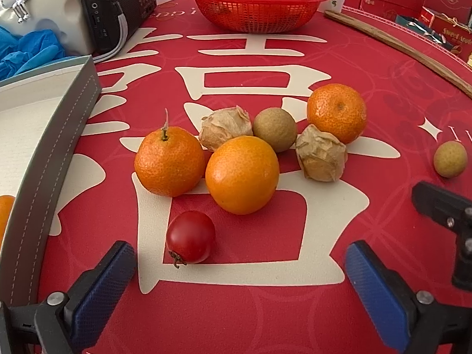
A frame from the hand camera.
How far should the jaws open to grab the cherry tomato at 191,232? Somewhere near 2.1 cm.
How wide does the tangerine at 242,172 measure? Best guess: 3.5 cm.
